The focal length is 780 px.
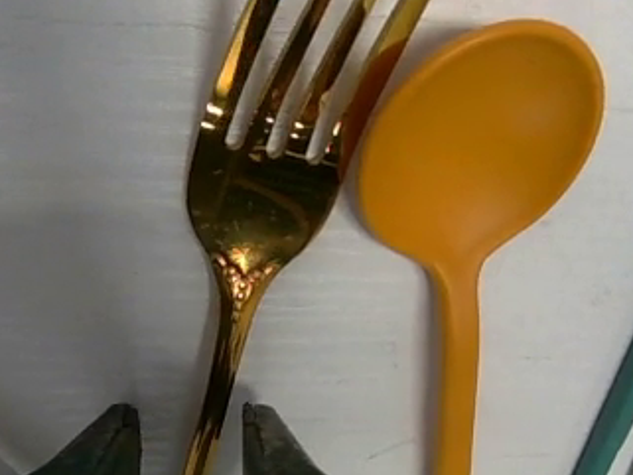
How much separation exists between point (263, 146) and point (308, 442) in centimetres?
6.4

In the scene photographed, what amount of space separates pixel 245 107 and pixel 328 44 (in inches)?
0.66

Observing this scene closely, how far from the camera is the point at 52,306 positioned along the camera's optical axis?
5.23 inches

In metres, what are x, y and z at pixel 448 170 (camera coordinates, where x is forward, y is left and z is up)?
(0.134, -0.021, 0.011)

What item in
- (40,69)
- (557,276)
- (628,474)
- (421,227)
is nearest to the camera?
(40,69)

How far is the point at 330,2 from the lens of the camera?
0.422 ft

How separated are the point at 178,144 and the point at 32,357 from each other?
0.05 m

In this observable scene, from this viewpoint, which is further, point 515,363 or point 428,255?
point 515,363

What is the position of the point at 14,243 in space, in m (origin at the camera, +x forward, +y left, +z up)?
(0.127, 0.051, -0.001)

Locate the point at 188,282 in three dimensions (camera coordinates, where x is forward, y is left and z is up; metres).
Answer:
(0.139, 0.023, -0.008)

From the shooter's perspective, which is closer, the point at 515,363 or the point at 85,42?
the point at 85,42

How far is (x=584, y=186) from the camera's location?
0.15 metres

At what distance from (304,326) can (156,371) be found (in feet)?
0.10

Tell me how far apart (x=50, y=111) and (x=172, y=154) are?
0.02 m

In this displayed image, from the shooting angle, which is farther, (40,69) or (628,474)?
(628,474)

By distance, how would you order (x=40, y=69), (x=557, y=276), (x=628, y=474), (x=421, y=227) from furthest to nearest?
1. (x=628, y=474)
2. (x=557, y=276)
3. (x=421, y=227)
4. (x=40, y=69)

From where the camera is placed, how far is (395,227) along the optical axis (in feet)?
0.46

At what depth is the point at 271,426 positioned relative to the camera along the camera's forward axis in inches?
4.89

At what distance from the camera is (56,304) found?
133 mm

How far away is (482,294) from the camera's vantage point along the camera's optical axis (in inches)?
6.18

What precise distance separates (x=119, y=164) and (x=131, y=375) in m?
0.04

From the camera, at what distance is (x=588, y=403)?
0.574 ft

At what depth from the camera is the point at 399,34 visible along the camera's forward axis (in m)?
0.13
